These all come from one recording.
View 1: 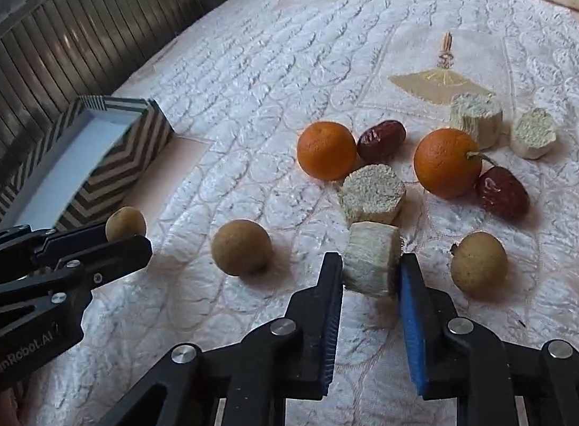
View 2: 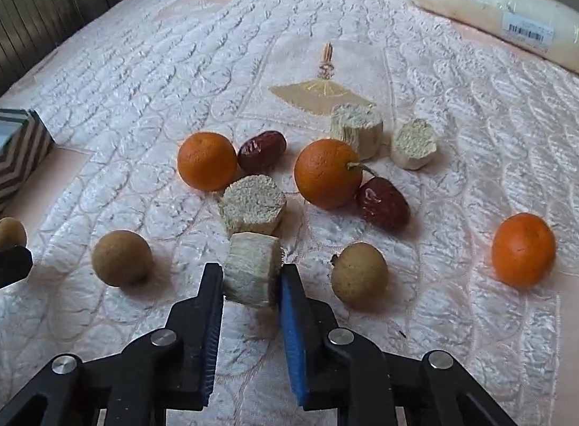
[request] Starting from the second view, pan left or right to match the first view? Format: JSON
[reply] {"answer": "left"}
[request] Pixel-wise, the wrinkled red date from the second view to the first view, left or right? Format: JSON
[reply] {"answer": "right"}
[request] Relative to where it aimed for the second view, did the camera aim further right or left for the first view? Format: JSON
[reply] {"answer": "left"}
